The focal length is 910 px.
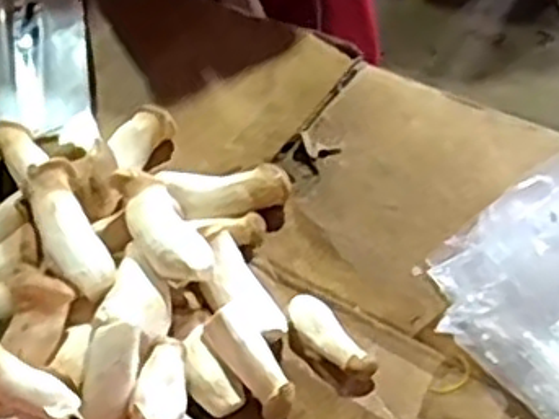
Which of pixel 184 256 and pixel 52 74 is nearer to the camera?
pixel 184 256

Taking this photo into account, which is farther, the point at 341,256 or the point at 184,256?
the point at 341,256

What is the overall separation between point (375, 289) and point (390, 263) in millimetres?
25

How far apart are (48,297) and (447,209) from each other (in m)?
0.317

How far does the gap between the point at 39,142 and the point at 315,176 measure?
0.815 ft

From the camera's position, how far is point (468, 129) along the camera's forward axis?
0.791 meters

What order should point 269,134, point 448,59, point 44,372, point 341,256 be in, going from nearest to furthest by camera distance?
1. point 44,372
2. point 341,256
3. point 269,134
4. point 448,59

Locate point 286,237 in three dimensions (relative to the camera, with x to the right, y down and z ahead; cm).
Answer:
(0.5, 2.2, 73.7)

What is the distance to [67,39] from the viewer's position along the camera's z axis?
912 millimetres

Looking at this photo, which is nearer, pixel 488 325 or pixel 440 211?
pixel 488 325

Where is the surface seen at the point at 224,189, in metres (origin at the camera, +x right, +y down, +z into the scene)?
(-0.045, -0.016, 0.741)

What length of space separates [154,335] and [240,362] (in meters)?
0.062

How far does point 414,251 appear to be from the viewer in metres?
0.710

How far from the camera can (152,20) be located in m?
0.935

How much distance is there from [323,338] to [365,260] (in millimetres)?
84

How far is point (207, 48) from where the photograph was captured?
2.944 feet

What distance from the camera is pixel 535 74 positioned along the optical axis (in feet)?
6.579

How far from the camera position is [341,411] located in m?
0.635

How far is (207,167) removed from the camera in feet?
2.587

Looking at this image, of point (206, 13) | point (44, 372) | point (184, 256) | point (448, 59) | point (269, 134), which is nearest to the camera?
point (44, 372)

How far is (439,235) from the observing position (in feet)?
2.347

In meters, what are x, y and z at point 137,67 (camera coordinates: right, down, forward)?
(-0.138, -0.138, 0.900)

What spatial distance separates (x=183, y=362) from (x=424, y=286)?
0.192 m
